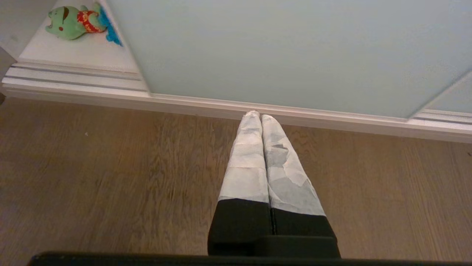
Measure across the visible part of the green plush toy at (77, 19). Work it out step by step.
Physical size: about 17.8 cm
Opposite edges: (45, 28), (98, 14)
Apparent size = sqrt((98 - 45)^2 + (28 - 14)^2) = 55 px
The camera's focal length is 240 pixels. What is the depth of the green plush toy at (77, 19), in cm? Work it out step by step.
Depth = focal length * physical size / apparent size = 240 * 17.8 / 55 = 77.7 cm
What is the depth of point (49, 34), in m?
0.820
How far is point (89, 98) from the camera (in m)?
0.771
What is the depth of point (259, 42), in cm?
51.2
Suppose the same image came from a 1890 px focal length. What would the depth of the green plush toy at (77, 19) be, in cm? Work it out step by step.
Depth = focal length * physical size / apparent size = 1890 * 17.8 / 55 = 611.7 cm
